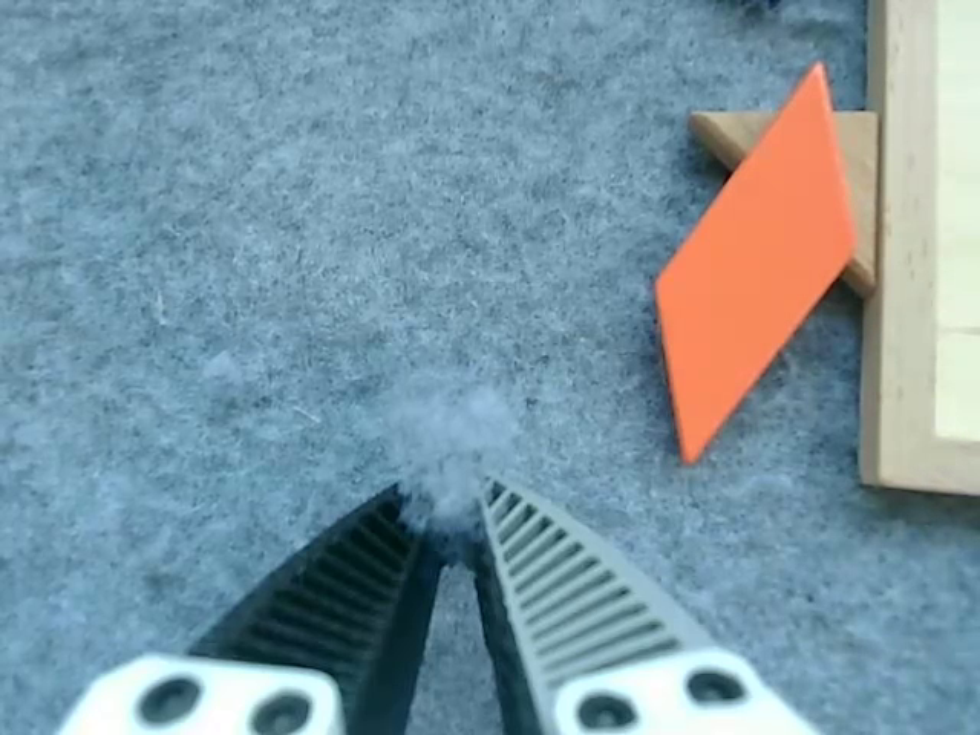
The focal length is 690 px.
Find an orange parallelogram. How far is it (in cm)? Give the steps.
Pixel: (758, 261)
Endpoints: (699, 224), (814, 307)
Size in pixels = √((814 - 699)² + (307 - 224)²) = 142 px
True size ≈ 2.3 cm
Distance = focal length × true size / size in pixels = 690 × 2.3 / 142 = 11.2 cm
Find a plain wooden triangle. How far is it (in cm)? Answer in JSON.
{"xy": [735, 133], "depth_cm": 12.6}
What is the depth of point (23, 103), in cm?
14.7
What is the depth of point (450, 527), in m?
0.114
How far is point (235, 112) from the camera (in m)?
0.143
